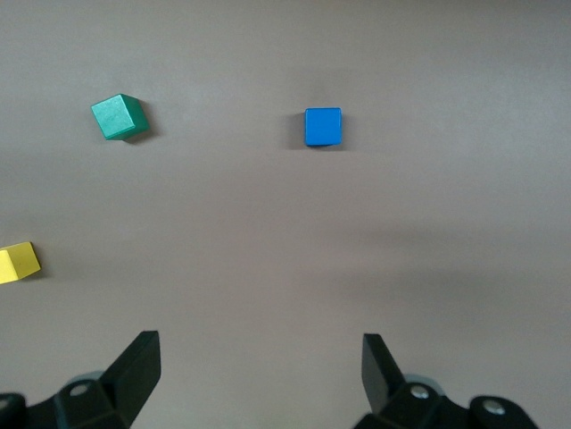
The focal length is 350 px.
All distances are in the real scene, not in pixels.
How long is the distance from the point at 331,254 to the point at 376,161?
0.16 m

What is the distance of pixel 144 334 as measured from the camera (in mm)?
147

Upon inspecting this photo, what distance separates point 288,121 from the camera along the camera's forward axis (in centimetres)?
52.5

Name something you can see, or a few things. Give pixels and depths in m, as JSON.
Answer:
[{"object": "yellow cube", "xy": [17, 264], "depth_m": 0.529}, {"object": "green cube", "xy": [118, 118], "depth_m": 0.476}, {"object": "blue cube", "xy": [322, 125], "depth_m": 0.480}]

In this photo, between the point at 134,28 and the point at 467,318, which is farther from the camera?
the point at 467,318

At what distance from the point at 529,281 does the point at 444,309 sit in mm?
147

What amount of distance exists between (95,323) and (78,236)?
0.510 ft

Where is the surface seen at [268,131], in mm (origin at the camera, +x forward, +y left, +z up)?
(528, 30, 128)

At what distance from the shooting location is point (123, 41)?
50.4 centimetres

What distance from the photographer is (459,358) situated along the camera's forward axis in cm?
60.1

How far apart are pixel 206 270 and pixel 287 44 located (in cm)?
37.3

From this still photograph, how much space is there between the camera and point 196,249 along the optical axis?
0.56 m

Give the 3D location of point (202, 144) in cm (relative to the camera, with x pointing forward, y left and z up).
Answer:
(53.2, 13.1, 11.0)

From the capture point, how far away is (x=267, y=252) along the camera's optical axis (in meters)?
0.56

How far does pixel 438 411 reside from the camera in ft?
0.32

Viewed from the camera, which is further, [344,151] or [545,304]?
[545,304]

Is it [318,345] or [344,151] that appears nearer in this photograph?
[344,151]

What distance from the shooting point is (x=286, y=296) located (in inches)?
22.83
